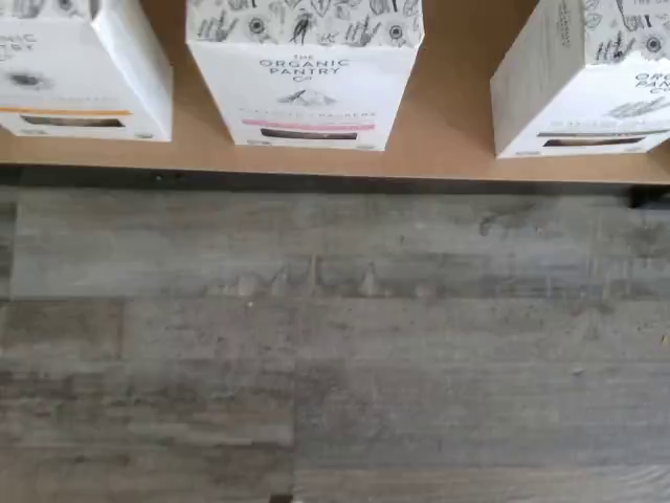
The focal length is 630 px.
**Depth to the green strip at <589, 135>, please.**
451 mm

**Using depth, how far is the bottom shelf at <450, 147> from the green strip at <589, 135>?**
106 mm

**How far from the camera would you say the bottom shelf at <450, 147> is?**
509 mm

**Based on this photo, what's the distance between the spot at pixel <7, 324> and the spot at pixel <248, 74>?**
339 mm

**Can you tell how far the spot at pixel <248, 74> is from the camera?**
358 mm

**Depth estimate for the spot at pixel <629, 403>, please.**
555 mm

